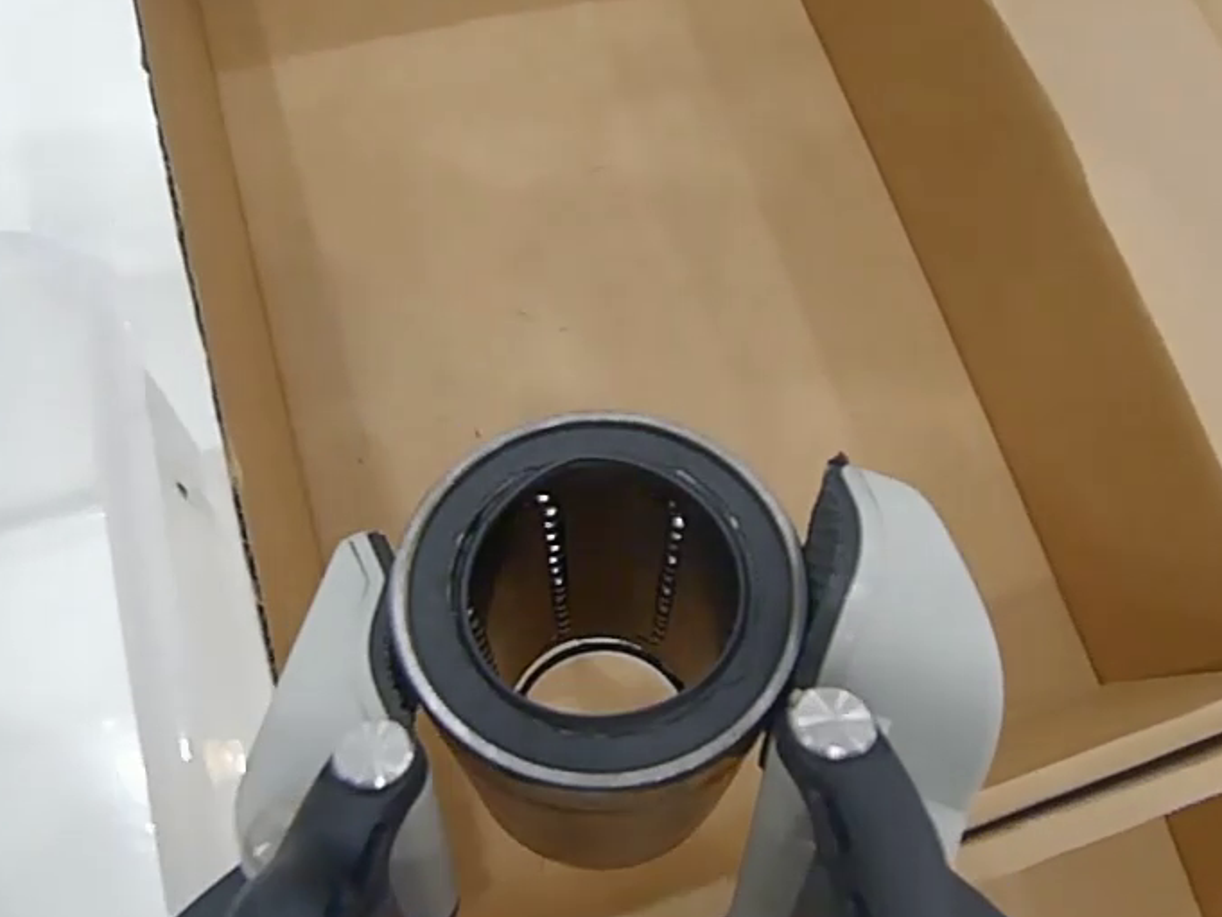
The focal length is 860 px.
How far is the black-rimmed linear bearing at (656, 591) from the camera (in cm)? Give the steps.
Real span ≈ 5.0 cm
Edge pixels: (449, 743), (775, 505)
Span in the image = √((775 - 449)² + (743 - 505)²) = 404 px
Distance = focal length × real span / span in the image = 860 × 5.0 / 404 = 10.6 cm
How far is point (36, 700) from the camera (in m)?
0.221
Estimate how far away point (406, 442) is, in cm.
24.4
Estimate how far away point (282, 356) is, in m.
0.247
